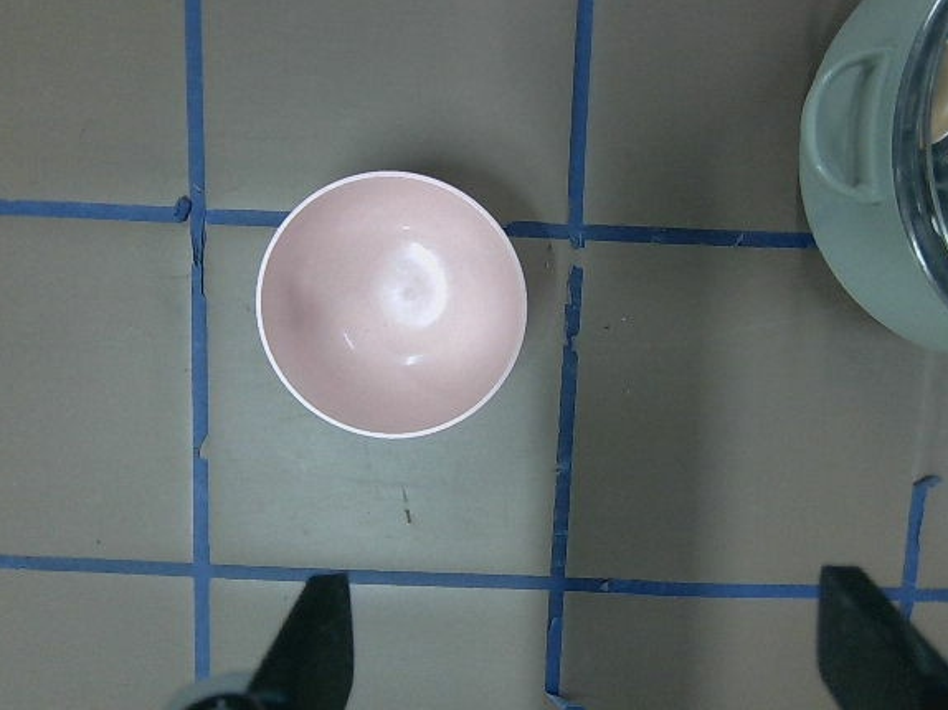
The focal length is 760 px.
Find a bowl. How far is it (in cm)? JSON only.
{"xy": [392, 289], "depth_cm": 48.4}
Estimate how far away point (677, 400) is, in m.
0.500
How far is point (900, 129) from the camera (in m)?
0.348
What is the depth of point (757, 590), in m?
0.520
